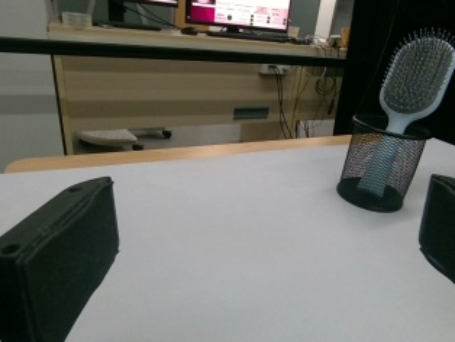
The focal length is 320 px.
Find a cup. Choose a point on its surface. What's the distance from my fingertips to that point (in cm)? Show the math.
Where the fingertips would meet: at (263, 186), depth ≈ 11.2 cm
Cup: at (384, 152), depth ≈ 34.5 cm
Ahead = object depth − fingertip depth = 34.5 − 11.2 = 23.3 cm
Right of the fingertips ≈ 15.6 cm
Down from the fingertips ≈ -2.3 cm
Total distance = √(ahead² + right² + down²) = √(23.3² + 15.6² + (-2.3)²) = 28.1 cm
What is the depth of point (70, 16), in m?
1.15
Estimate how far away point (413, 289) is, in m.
0.26
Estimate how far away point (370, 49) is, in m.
1.43
